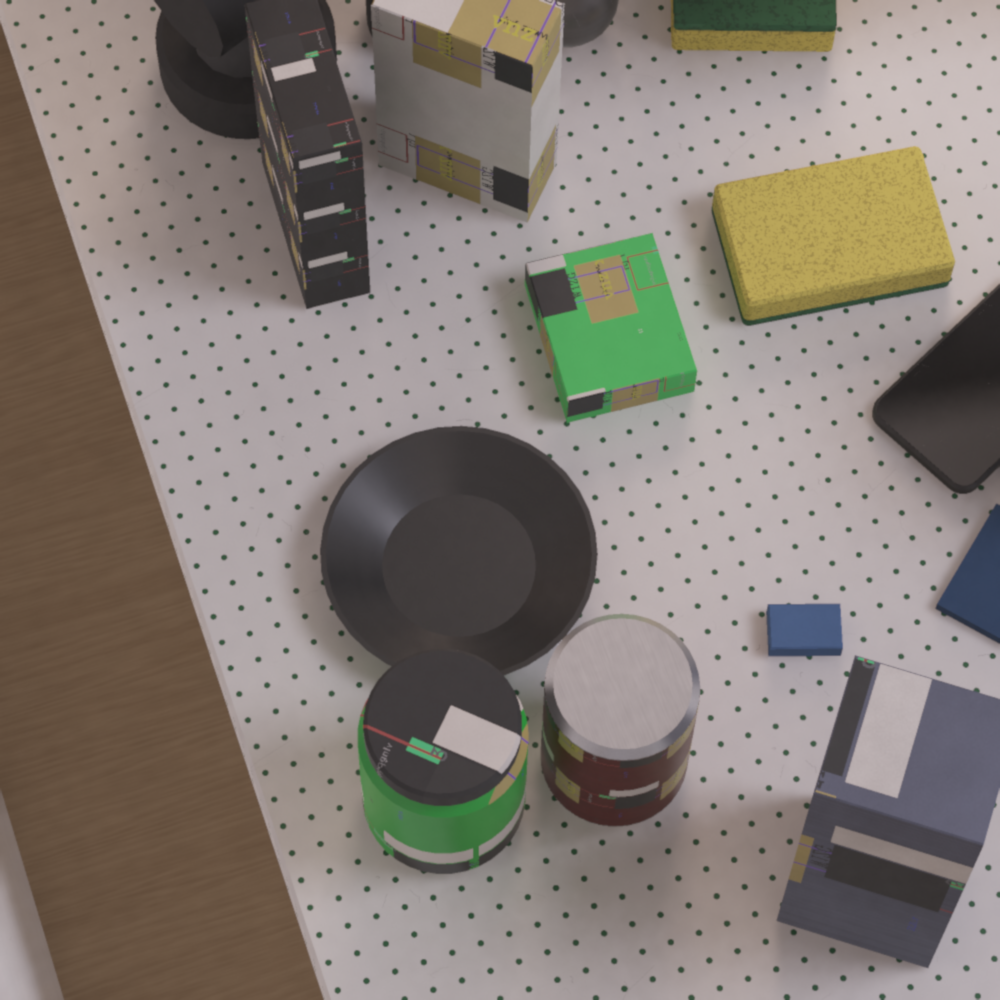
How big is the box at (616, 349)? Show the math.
Actual span ~ 8.8 cm
Opposite edges: (586, 248), (634, 406)
Span in the image = sqrt((634 - 586)**2 + (406 - 248)**2) = 165 px
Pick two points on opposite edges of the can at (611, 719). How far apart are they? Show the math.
Actual span ~ 7.2 cm
Opposite edges: (543, 715), (694, 725)
Span in the image = sqrt((694 - 543)**2 + (725 - 715)**2) = 151 px
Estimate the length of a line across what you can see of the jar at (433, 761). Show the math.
Actual span ~ 7.9 cm
Opposite edges: (359, 761), (526, 761)
Span in the image = 526 - 359 = 167 px
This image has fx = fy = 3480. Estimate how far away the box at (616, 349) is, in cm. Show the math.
Depth = focal length * actual span / span in the image = 3480 * 8.8 / 165 = 185.6 cm
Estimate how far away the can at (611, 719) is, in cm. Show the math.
Depth = focal length * actual span / span in the image = 3480 * 7.2 / 151 = 165.9 cm
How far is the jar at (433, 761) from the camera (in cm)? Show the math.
Depth = focal length * actual span / span in the image = 3480 * 7.9 / 167 = 164.6 cm
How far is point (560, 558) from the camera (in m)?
1.78
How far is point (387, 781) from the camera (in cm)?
162.9
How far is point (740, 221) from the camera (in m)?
1.84
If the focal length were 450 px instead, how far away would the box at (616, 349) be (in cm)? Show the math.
Depth = focal length * actual span / span in the image = 450 * 8.8 / 165 = 24.0 cm
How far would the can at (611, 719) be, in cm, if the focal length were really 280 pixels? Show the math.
Depth = focal length * actual span / span in the image = 280 * 7.2 / 151 = 13.4 cm
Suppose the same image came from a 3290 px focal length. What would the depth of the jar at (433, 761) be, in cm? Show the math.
Depth = focal length * actual span / span in the image = 3290 * 7.9 / 167 = 155.6 cm
